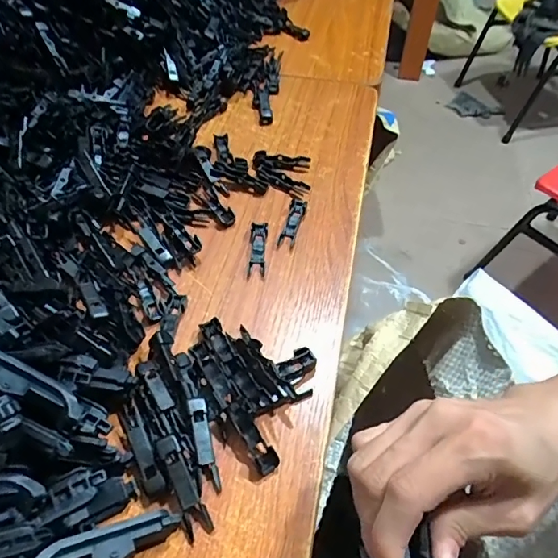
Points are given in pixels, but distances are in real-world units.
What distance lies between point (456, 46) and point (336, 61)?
1.71m

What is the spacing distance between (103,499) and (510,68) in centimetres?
225.6

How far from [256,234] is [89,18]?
29.5cm

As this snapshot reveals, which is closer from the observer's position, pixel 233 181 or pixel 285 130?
pixel 233 181

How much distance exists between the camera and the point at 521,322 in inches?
36.67

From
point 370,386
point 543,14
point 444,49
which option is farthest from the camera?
point 444,49

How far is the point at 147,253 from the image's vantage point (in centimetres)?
36.0

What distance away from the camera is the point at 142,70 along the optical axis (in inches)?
20.40

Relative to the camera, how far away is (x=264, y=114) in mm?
492

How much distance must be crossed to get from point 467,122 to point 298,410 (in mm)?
1657

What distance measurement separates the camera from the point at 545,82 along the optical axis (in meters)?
1.65

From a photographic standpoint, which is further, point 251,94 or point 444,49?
point 444,49

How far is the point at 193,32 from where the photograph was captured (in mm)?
535

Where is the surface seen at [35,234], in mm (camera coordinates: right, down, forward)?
(-186, -34, 348)

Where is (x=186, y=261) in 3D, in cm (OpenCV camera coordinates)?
(-7.4, -1.4, 36.5)

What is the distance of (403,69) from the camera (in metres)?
1.82

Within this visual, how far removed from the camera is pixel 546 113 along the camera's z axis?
5.627 feet

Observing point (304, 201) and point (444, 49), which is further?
point (444, 49)

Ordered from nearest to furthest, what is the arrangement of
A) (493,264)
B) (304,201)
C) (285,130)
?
(304,201), (285,130), (493,264)

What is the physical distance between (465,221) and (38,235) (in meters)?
1.22

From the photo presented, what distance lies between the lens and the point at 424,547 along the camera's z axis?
0.20 meters

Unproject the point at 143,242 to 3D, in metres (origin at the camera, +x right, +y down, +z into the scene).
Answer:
(-0.110, -0.030, 0.373)

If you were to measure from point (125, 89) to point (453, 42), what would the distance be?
6.144 feet
